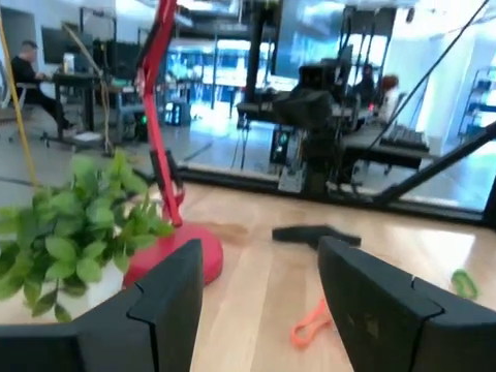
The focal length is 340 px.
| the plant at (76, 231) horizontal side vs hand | Left |
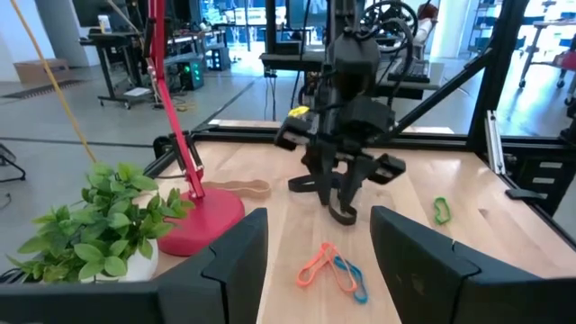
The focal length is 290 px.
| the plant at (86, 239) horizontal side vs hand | Left |
